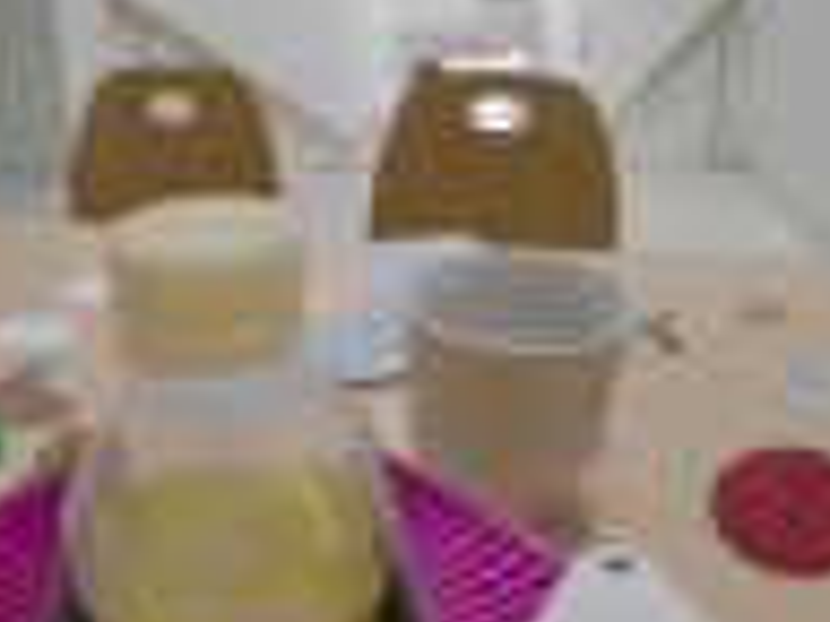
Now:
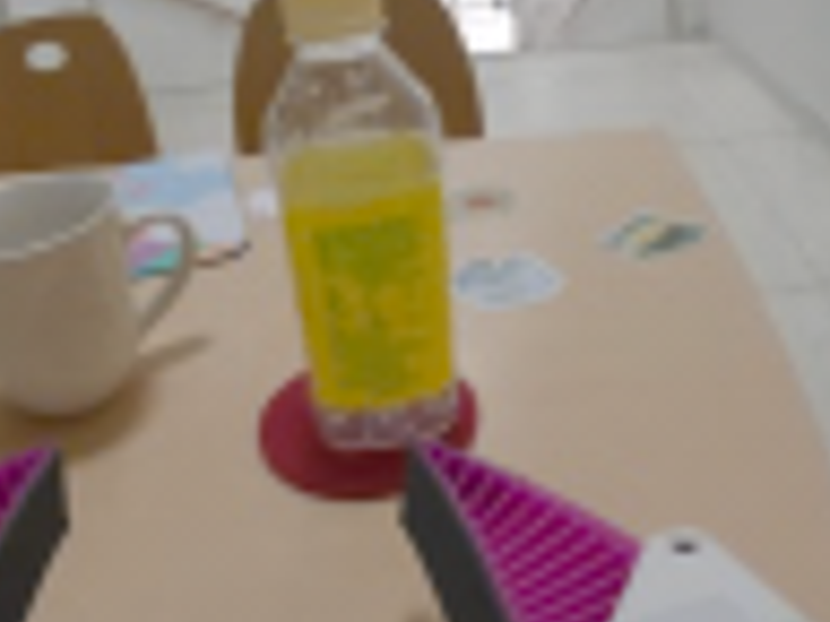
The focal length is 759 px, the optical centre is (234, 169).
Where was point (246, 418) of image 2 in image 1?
[699, 514]
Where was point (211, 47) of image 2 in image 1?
hidden
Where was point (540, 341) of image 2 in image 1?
out of view
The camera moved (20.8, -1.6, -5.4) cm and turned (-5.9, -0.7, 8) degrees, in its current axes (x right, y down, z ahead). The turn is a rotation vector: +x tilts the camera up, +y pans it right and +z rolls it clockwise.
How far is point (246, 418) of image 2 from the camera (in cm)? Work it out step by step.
In image 1: (699, 514)
Lens distortion: too large to triangulate
Estimated depth ~ 31.0 cm
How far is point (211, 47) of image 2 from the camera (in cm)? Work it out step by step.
In image 1: hidden, so can't triangulate
Estimated depth ~ 502.0 cm
